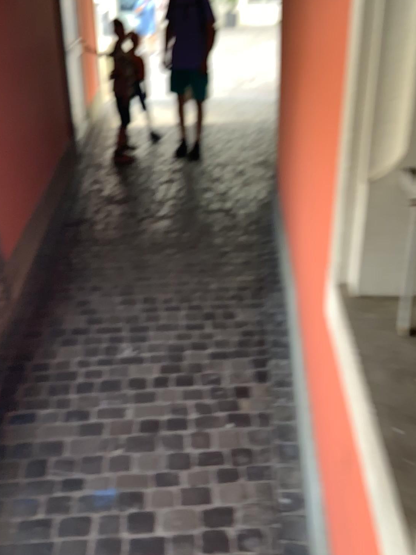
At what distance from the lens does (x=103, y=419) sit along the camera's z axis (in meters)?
2.35

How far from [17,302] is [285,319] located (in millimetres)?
1364

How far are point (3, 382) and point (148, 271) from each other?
1.20 m

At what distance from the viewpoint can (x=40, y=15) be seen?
458 centimetres

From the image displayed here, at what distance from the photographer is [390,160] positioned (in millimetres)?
1207

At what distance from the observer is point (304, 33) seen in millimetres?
2605

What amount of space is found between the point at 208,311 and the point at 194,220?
136 cm

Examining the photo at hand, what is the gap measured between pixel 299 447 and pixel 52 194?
10.3 ft

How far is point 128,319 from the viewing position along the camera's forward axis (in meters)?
3.04

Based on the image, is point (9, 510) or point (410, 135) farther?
point (9, 510)

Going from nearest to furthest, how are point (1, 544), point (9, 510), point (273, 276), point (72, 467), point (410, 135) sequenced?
point (410, 135) → point (1, 544) → point (9, 510) → point (72, 467) → point (273, 276)

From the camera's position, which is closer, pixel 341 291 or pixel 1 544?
pixel 341 291

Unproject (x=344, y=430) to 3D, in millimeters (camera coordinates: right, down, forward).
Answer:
(300, 335, 1344)

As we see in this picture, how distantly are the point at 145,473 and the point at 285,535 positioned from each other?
513 millimetres

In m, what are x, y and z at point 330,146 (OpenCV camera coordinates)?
(0.33, -0.36, 1.65)

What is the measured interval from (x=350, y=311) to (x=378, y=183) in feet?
0.89

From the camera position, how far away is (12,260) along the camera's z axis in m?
3.28

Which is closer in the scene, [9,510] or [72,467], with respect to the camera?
[9,510]

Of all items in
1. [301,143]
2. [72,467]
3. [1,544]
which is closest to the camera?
[1,544]

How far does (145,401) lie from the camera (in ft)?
8.00

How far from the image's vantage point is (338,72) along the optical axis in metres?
1.40

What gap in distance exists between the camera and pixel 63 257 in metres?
3.74

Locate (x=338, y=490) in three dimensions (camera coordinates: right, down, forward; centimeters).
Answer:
(30, 48, 139)
